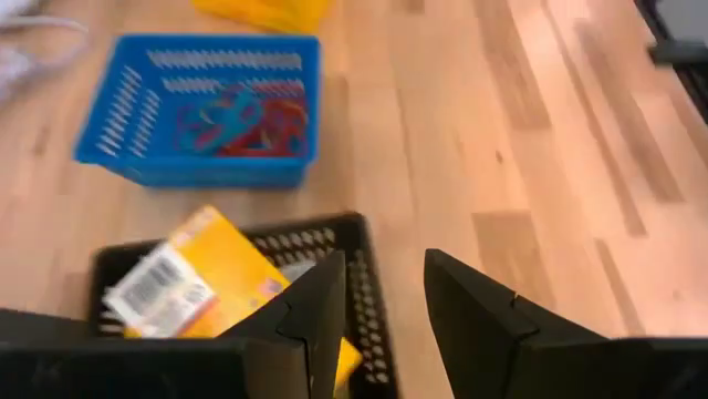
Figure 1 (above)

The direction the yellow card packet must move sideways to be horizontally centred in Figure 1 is right.
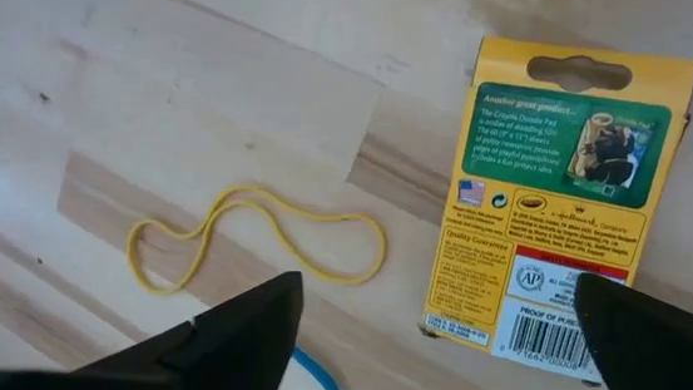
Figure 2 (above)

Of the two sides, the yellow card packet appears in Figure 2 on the right.
